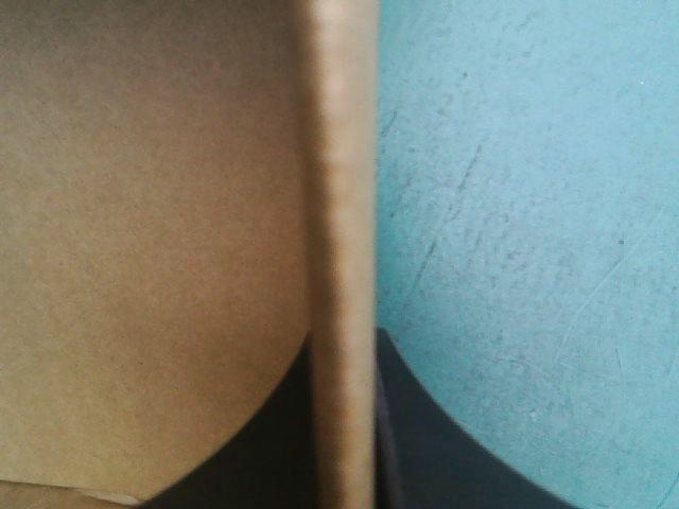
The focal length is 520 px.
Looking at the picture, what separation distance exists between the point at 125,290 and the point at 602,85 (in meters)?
0.24

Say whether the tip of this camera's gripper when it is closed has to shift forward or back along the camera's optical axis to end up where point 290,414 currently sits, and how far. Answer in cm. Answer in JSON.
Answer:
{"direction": "back", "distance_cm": 4.0}

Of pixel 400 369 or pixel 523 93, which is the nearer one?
pixel 400 369

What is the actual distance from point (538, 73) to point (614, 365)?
0.15 meters

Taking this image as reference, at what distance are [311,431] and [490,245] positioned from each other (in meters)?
0.20

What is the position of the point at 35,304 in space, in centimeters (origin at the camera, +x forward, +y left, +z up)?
(16.2, 9.3, -2.3)

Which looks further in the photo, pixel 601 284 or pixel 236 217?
pixel 601 284

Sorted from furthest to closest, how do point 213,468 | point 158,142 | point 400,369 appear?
1. point 158,142
2. point 400,369
3. point 213,468

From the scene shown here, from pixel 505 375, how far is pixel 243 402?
0.14 metres

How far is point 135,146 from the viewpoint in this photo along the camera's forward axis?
146 millimetres

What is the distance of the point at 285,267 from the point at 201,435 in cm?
6.6

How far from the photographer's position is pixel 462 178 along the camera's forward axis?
0.883ft

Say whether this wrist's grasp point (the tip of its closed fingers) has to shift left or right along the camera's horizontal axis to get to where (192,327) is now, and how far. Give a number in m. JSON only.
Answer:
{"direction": "left", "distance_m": 0.046}

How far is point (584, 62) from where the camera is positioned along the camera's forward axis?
0.27m

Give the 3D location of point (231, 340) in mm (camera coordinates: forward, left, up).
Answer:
(162, 33, -34)

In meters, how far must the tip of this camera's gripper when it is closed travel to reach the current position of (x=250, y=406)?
0.06

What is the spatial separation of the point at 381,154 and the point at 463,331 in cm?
9.9

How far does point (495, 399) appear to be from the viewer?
252mm

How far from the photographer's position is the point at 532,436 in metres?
0.25

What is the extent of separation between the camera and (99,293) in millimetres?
160

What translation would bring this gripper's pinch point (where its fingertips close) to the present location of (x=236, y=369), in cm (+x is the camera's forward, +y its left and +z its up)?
(4.2, 3.3, -1.2)

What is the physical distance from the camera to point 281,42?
13.7 centimetres

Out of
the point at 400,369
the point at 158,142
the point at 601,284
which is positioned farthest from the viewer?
the point at 601,284

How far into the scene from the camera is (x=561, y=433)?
0.25m

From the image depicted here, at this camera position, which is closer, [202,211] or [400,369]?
[400,369]

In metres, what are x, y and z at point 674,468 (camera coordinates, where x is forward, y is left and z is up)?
(0.240, -0.153, -0.109)

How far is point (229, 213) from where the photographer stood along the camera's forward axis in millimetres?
150
